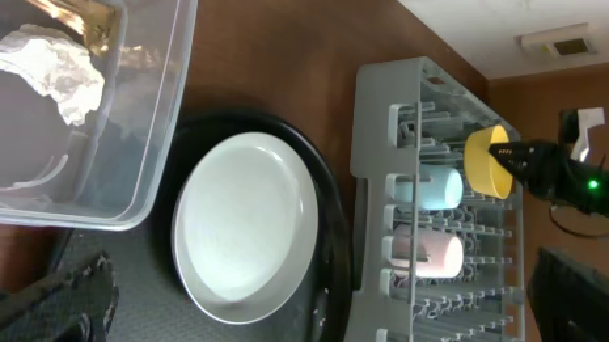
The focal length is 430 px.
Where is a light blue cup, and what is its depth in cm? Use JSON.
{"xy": [443, 184], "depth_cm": 59.4}
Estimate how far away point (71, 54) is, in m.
0.298
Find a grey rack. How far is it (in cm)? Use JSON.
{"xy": [413, 133], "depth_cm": 57.2}
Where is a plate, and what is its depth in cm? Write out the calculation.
Location: (248, 214)
Edges: (244, 134), (244, 323)
Span in the image = 323 − 134 = 189 px
Physical span ≈ 18.6 cm
Depth = focal length × physical span / span in the image = 430 × 18.6 / 189 = 42.3 cm
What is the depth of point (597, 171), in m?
0.528
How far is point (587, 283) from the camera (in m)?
0.076
